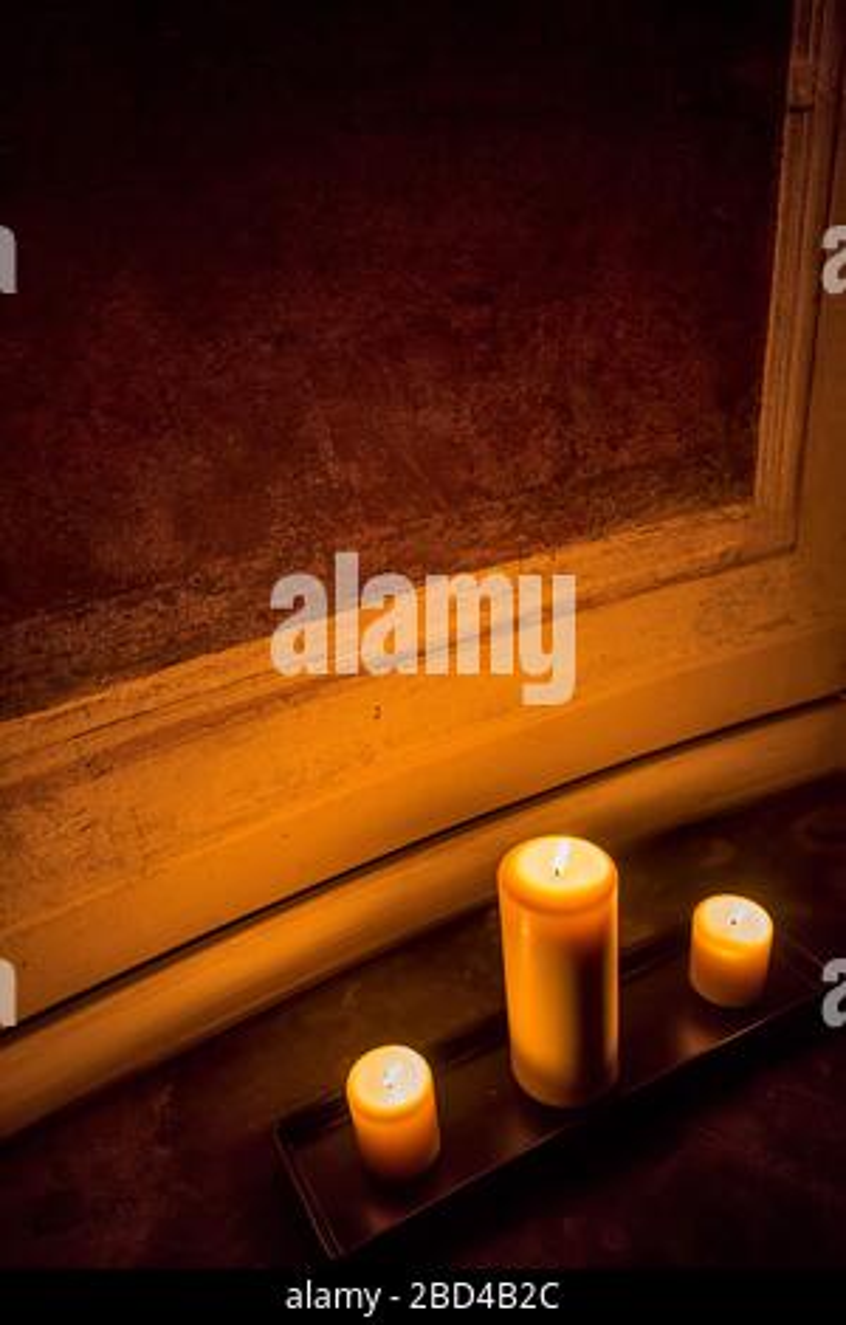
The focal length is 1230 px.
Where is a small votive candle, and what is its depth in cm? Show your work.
Location: (393, 1112)
Edge pixels: (384, 1047), (404, 1176)
Apparent size = √((404 − 384)² + (1176 − 1047)²) = 131 px
Real size ≈ 7.2 cm
Distance = focal length × real size ÷ apparent size = 1230 × 7.2 ÷ 131 = 67.6 cm
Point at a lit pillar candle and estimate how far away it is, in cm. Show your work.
Location: (559, 968)
Edge pixels: (554, 838), (565, 1106)
Apparent size = √((565 − 554)² + (1106 − 838)²) = 268 px
Real size ≈ 14.7 cm
Distance = focal length × real size ÷ apparent size = 1230 × 14.7 ÷ 268 = 67.5 cm
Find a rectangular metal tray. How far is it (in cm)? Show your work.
Location: (509, 1114)
Edge pixels: (300, 1199), (813, 962)
Apparent size = √((813 − 300)² + (1199 − 962)²) = 565 px
Real size ≈ 33.8 cm
Distance = focal length × real size ÷ apparent size = 1230 × 33.8 ÷ 565 = 73.6 cm
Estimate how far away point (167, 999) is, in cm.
82.5
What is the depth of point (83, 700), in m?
0.733
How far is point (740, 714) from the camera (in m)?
0.980
